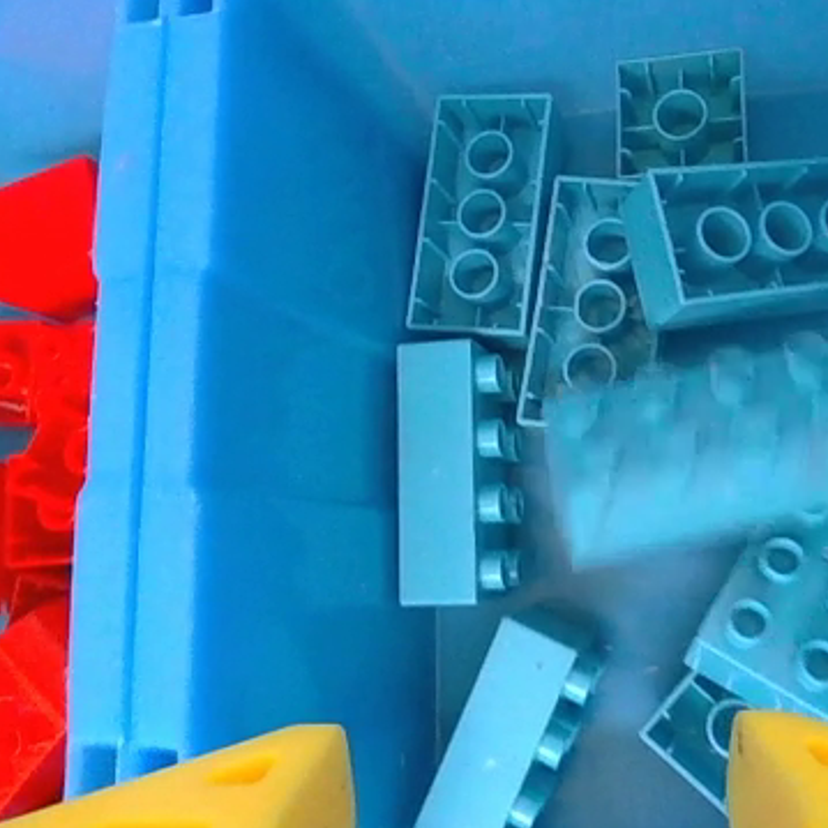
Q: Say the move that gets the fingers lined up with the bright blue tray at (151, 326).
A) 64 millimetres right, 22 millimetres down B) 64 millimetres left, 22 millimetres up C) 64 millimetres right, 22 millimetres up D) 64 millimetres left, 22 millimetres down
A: B
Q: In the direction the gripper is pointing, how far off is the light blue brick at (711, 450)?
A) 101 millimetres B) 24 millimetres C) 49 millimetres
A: A
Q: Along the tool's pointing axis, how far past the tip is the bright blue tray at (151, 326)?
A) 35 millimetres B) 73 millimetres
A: B
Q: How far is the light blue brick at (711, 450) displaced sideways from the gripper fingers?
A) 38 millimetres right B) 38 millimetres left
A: A
